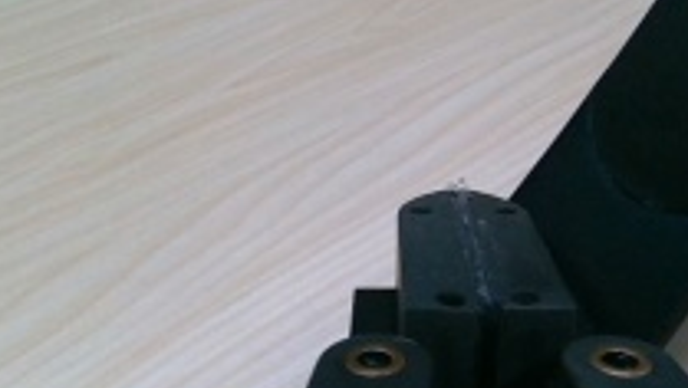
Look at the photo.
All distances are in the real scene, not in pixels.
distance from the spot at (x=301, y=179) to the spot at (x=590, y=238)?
21.6 cm

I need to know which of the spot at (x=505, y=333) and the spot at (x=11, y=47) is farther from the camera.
the spot at (x=11, y=47)

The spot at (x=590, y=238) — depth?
10.1 cm

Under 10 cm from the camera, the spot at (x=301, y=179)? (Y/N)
N

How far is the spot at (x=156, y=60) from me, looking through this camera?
36.9 cm

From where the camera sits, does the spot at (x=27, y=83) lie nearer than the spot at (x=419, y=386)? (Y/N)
N

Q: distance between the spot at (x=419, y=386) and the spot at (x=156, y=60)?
32.5 cm

